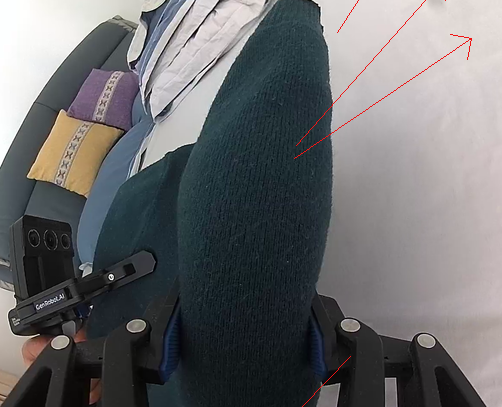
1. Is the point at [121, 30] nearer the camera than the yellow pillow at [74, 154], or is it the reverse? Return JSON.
{"value": "yellow pillow at [74, 154]"}
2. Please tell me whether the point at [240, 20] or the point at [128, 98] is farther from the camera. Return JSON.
{"value": "point at [128, 98]"}
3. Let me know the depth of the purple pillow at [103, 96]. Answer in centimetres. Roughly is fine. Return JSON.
{"value_cm": 128}
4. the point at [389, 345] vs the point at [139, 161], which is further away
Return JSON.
{"value": "point at [139, 161]"}
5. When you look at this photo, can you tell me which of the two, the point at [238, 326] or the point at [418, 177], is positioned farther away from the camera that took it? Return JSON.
{"value": "point at [418, 177]"}
